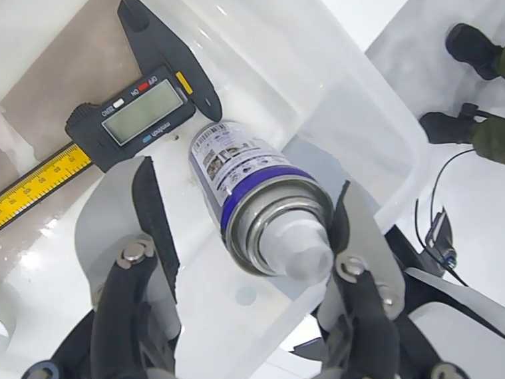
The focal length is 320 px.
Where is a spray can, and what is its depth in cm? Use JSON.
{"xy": [273, 214], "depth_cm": 10.8}
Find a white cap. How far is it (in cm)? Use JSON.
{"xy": [293, 243], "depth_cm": 10.3}
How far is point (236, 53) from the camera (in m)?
0.181
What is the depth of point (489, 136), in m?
1.006
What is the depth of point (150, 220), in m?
0.106
